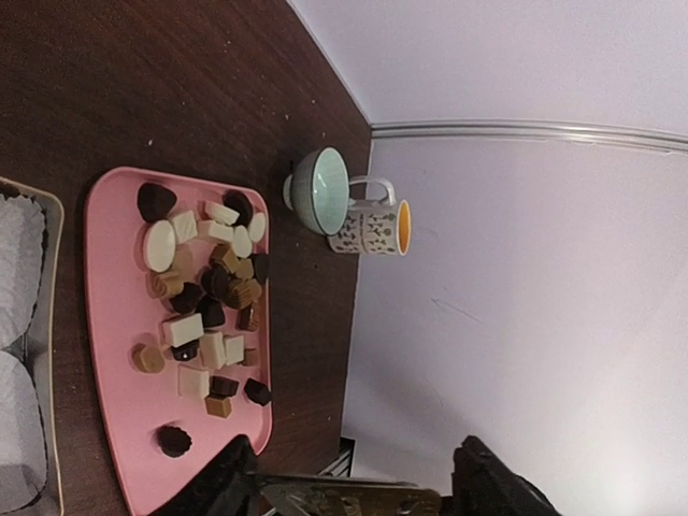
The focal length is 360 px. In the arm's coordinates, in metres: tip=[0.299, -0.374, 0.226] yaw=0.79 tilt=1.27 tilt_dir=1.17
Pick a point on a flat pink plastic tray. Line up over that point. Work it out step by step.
Flat pink plastic tray: at (112, 300)
Spot straight below the gripper: (53, 355)
Error right in the image: about 0.067 m
Error up in the image: about 0.021 m
Image right, in the arm's axes = (cos(yaw), sin(yaw)) = (cos(0.79), sin(0.79)) = (0.704, 0.710)
Image up, in the arm's axes = (-sin(yaw), cos(yaw)) = (-0.710, 0.704)
Move = error right * image right + error up * image up = 0.067 * (0.704, 0.710) + 0.021 * (-0.710, 0.704) = (0.032, 0.062) m
Target = tip + move = (0.299, -0.374) + (0.032, 0.062) = (0.331, -0.312) m
Distance to move = sqrt(0.032^2 + 0.062^2) = 0.070 m
Lined up to begin with (within 0.02 m)? 0.070 >= 0.02, so no
